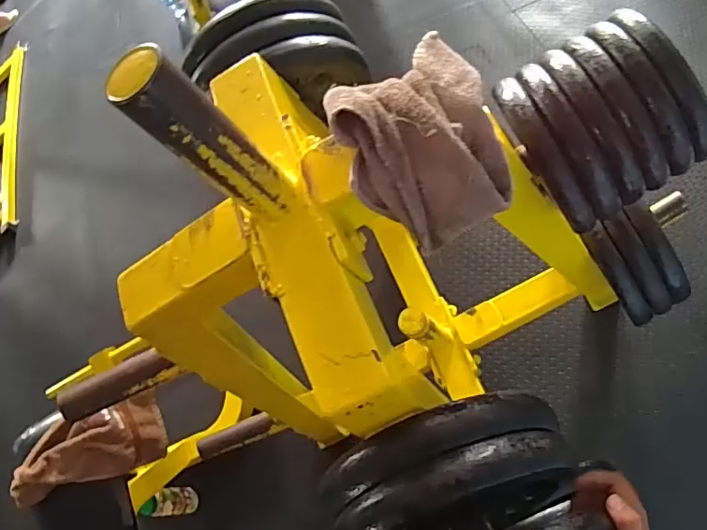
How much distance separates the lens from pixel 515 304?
3.501 feet

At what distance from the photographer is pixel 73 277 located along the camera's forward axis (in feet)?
7.115

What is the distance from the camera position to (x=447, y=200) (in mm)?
462

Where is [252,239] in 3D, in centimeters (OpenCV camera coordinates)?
(-8.9, -2.2, 50.0)

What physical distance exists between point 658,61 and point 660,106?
0.046m

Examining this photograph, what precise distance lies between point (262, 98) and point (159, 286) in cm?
20.4

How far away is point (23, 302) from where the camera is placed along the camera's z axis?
2.185 meters

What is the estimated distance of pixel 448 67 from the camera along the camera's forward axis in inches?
18.85

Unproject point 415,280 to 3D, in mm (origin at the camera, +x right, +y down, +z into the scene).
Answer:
(128, 33, 1179)

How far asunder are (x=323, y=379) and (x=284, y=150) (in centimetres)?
21.0

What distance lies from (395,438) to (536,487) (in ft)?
0.577

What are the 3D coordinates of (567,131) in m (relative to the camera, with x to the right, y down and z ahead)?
(0.200, -0.130, 0.514)

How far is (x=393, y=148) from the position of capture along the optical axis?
0.450 meters

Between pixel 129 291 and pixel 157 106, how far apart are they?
0.848 feet

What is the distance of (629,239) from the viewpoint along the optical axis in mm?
853

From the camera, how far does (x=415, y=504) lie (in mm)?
420

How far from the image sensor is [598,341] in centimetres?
128.4
